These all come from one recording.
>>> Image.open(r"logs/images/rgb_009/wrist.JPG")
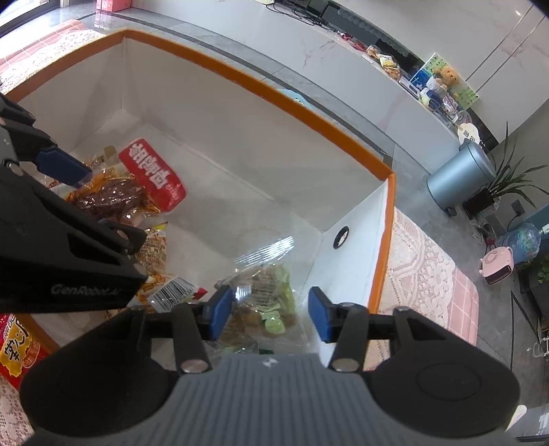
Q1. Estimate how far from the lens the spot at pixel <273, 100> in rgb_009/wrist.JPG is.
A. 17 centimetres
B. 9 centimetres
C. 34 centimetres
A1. A

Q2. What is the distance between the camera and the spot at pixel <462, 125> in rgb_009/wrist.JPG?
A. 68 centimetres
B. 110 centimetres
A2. B

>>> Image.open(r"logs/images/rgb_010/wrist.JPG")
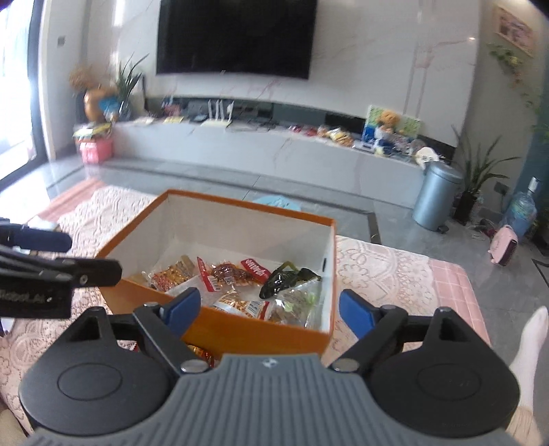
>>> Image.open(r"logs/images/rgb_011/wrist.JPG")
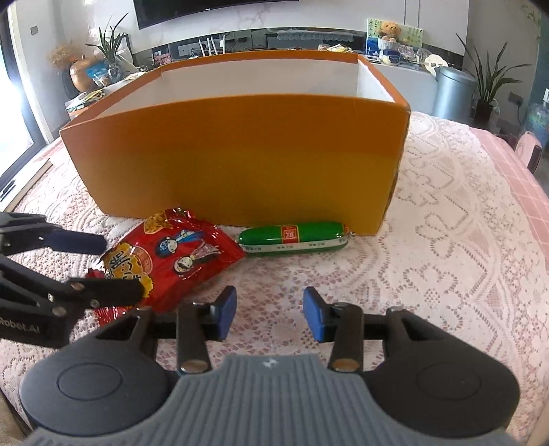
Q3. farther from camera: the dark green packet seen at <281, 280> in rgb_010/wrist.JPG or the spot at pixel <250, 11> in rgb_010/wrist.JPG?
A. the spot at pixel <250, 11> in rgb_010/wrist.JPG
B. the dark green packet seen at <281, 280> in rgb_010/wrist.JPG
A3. A

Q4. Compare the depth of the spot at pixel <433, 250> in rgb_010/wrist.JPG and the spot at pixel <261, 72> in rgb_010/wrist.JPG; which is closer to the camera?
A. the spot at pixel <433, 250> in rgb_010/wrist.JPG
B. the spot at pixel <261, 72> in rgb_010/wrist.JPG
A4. A

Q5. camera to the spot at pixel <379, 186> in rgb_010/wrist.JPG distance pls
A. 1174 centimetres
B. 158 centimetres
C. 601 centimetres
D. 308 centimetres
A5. B

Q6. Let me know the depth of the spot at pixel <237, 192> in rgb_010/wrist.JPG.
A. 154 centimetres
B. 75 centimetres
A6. A

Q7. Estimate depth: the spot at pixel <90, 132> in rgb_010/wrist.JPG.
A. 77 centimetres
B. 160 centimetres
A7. B

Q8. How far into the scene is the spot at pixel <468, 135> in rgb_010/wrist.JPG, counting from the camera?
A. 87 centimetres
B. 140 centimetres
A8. B

